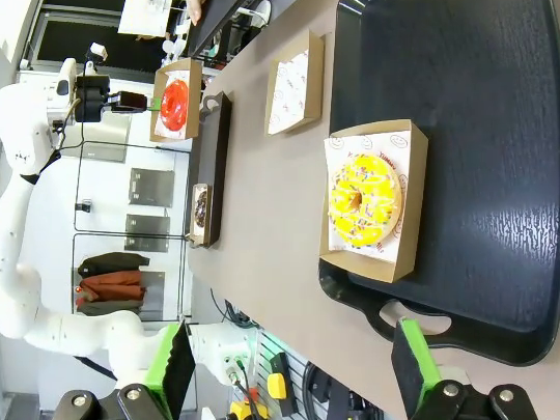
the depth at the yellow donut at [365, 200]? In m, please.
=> around 0.354 meters
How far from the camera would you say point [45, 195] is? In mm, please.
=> around 3521 millimeters
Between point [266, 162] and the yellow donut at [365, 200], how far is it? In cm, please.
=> around 34.5 centimeters
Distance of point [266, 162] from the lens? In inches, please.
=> around 26.5 inches
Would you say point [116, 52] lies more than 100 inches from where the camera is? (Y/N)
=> Y
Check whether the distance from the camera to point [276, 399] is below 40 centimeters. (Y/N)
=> N
